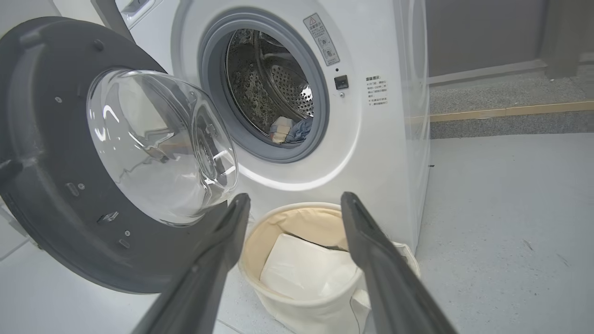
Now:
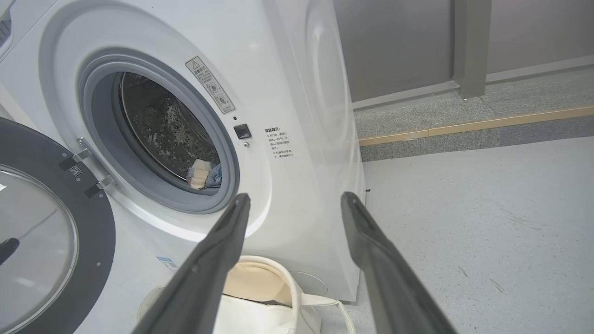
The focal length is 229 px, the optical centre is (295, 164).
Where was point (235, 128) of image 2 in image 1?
[336, 79]
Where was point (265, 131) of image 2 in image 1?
[366, 79]
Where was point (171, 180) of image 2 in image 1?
[256, 133]
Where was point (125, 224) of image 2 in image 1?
hidden
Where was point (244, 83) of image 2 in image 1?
[356, 35]
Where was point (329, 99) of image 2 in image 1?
[416, 60]
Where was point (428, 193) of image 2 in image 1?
[498, 173]
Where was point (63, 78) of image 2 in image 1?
[190, 35]
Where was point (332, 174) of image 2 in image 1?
[413, 131]
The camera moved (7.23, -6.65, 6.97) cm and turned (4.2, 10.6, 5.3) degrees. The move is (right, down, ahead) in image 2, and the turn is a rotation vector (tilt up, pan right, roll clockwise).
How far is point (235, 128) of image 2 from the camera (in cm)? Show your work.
Same point in image 1: (336, 79)
Lens distortion: small
Without the rotation = (336, 79) rotated by (-4.2, -10.6, -5.3) degrees = (286, 97)
Shift in x = 286 - 235 = 51 px
Pixels from centre = 286 - 295 = -9 px
Depth = (focal length × move right - pixels from centre × move ahead) / shift = (229 × 7.23 - (-9) × 6.97) / 51 = (1655.67 - (-62.73)) / 51 = 1718.4 / 51 = 33.7 cm
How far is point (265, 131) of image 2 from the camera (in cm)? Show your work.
Same point in image 1: (366, 79)
Lens distortion: small
Without the rotation = (366, 79) rotated by (-4.2, -10.6, -5.3) degrees = (314, 96)
Shift in x = 314 - 265 = 49 px
Pixels from centre = 314 - 295 = 19 px
Depth = (focal length × move right - pixels from centre × move ahead) / shift = (229 × 7.23 - 19 × 6.97) / 49 = (1655.67 - 132.43) / 49 = 1523.24 / 49 = 31.1 cm
